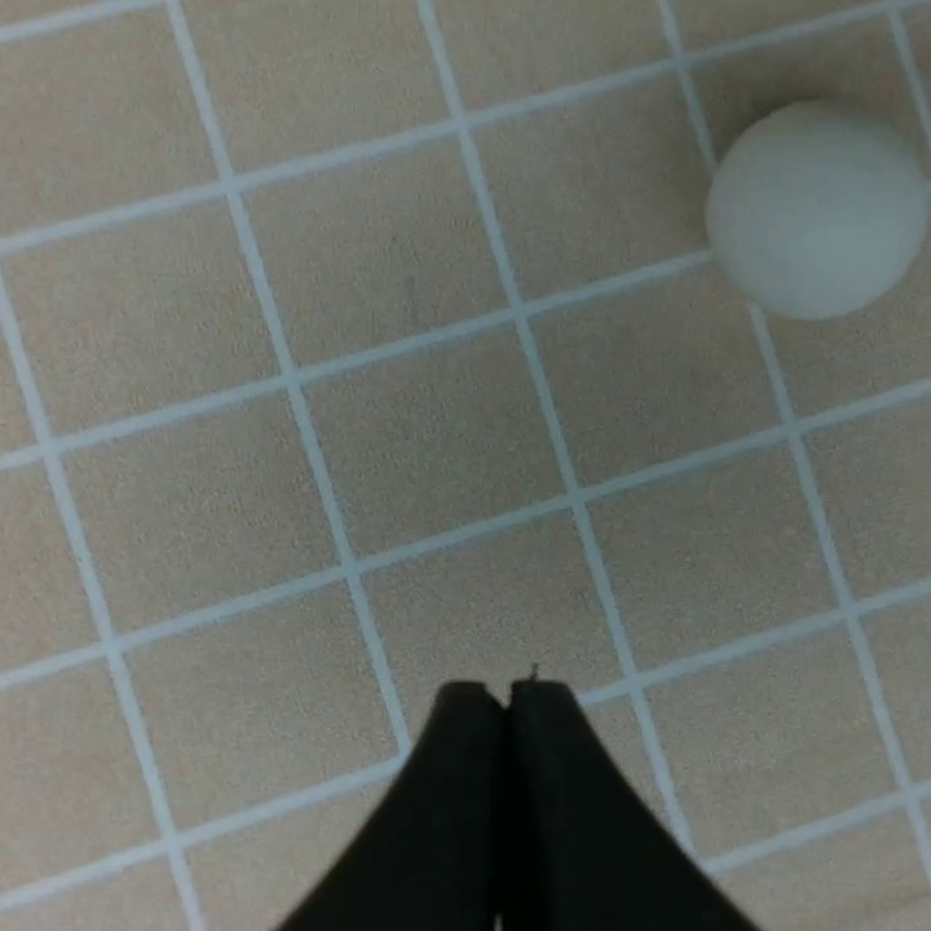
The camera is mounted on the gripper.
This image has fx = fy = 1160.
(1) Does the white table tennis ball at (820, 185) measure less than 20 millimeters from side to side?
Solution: nope
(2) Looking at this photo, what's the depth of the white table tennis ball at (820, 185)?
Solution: about 8.2 inches
